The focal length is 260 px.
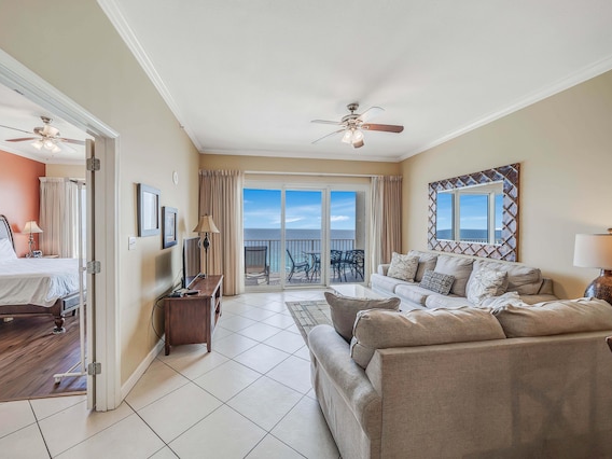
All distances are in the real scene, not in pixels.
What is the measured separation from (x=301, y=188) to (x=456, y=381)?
178 inches

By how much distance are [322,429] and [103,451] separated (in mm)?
1362

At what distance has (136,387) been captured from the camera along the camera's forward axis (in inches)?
83.6

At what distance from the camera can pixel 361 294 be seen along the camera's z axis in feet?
12.3

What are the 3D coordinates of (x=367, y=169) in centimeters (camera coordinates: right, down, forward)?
(127, -126, 553)

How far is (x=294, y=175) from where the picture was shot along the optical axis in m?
5.31

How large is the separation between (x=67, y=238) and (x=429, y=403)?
6.94 meters

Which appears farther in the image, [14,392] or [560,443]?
[14,392]

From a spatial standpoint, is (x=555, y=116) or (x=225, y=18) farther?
(x=555, y=116)

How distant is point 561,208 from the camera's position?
2867 millimetres

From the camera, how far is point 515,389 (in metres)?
1.34

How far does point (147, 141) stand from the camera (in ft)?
7.84

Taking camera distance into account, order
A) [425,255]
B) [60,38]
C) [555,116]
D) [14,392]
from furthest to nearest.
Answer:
1. [425,255]
2. [555,116]
3. [14,392]
4. [60,38]

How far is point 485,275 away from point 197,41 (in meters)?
3.77

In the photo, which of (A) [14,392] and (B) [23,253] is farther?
(B) [23,253]

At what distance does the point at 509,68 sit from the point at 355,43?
1.55 metres

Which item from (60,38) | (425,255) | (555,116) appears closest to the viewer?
(60,38)

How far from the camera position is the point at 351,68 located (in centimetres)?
245

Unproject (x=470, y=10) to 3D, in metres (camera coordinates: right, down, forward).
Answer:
(1.10, -1.49, 1.82)

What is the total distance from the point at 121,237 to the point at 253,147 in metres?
3.31

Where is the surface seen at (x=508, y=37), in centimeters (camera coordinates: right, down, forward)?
(156, -149, 210)

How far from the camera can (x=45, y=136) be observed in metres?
3.40

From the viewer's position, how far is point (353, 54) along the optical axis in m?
2.26
